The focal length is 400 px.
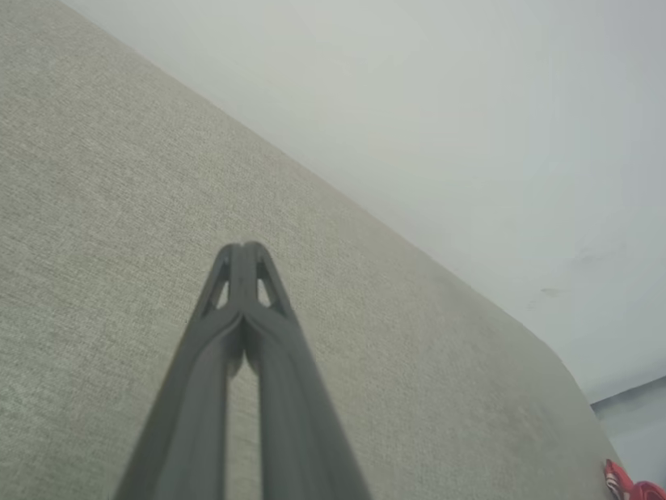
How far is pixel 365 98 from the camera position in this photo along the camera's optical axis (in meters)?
0.59

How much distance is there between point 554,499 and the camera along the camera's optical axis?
376 mm

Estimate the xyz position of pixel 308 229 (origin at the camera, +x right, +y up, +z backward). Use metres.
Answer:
(-0.023, 0.019, -0.357)

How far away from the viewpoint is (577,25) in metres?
0.56

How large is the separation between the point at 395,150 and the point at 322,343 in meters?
0.46

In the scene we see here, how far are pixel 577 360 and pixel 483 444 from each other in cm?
84.5

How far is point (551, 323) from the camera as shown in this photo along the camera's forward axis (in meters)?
0.96

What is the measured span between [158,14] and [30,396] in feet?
1.75

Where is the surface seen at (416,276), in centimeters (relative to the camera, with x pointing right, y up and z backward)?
(8.9, -2.8, -45.9)

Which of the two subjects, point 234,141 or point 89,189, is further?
point 234,141

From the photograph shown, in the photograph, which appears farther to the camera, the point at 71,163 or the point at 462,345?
the point at 462,345

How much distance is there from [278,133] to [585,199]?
537mm

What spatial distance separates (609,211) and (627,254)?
12.6 cm

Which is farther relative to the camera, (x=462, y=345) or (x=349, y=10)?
(x=349, y=10)

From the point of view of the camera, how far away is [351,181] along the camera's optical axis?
68.5 cm

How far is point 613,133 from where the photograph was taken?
67.1 centimetres

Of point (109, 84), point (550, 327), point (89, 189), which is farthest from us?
point (550, 327)

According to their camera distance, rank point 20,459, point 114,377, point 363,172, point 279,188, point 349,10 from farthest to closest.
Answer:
point 363,172 > point 349,10 > point 279,188 > point 114,377 > point 20,459

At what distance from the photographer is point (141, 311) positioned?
0.19 meters

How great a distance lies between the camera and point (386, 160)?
0.67 meters

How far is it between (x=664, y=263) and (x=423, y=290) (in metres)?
0.67

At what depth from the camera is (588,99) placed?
631mm

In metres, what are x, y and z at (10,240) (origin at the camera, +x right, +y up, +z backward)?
(-0.148, 0.004, -0.160)
